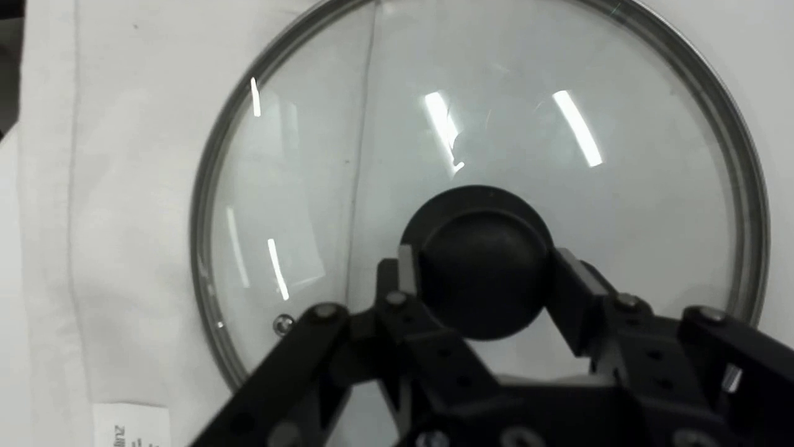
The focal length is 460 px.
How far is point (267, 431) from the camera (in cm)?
8.1
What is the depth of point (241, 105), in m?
0.20
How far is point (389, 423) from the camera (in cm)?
22.0
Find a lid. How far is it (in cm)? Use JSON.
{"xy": [549, 100], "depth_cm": 19.5}
